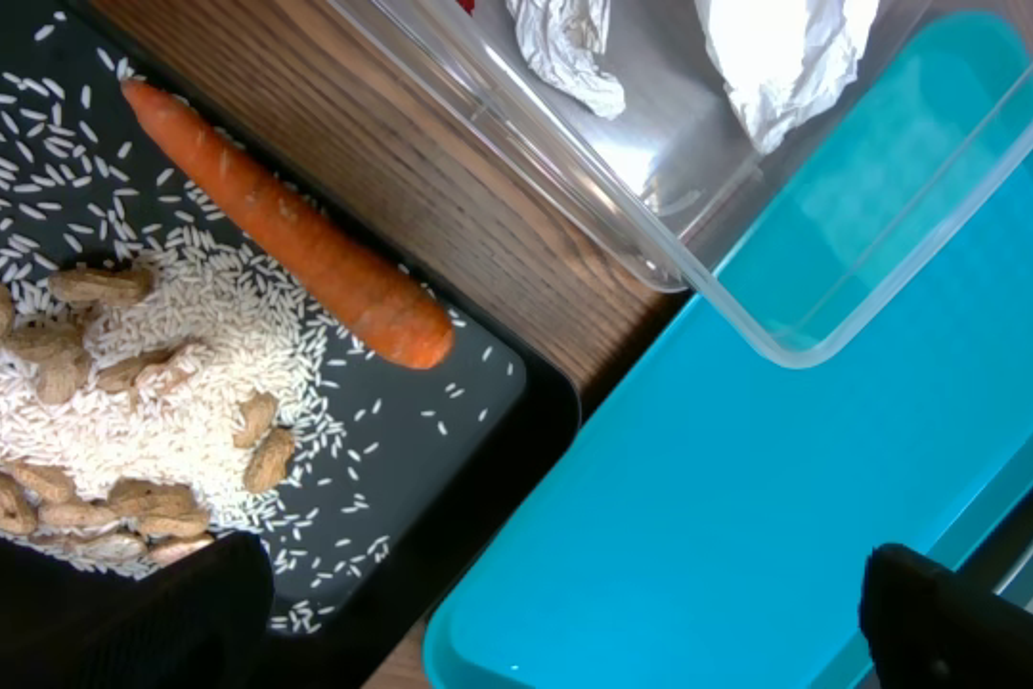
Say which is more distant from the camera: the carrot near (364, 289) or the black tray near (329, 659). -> The black tray.
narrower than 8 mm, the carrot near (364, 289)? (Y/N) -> N.
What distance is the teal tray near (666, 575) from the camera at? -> 34.2 cm.
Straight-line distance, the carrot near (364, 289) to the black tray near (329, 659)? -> 17.1 cm.
